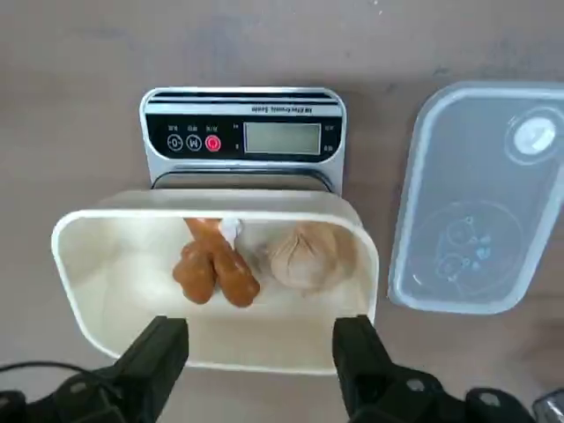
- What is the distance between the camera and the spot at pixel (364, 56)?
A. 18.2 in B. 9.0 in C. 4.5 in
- B
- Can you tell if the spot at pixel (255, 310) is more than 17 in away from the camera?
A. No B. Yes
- A
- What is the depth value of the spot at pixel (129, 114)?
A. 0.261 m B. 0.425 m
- A
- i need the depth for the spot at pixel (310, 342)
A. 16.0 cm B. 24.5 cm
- B
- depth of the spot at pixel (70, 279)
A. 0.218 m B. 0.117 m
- A
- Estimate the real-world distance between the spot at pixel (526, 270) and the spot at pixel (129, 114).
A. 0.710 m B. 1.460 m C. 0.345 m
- C
